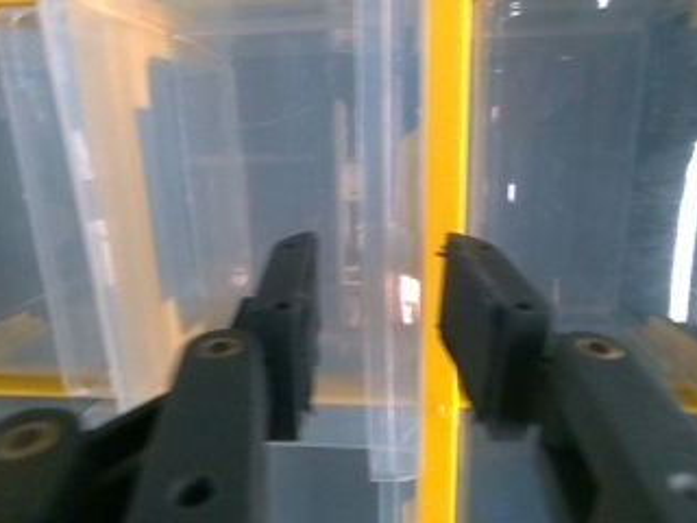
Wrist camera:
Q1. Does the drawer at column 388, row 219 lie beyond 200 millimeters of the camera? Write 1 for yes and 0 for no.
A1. 0

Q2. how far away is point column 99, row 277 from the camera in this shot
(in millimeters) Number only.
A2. 138

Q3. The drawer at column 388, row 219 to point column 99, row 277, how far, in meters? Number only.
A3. 0.089

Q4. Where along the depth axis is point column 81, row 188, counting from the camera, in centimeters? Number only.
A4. 13.2

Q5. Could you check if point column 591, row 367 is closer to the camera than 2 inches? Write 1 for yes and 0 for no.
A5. 0

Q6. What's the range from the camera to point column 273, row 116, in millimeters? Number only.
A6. 187

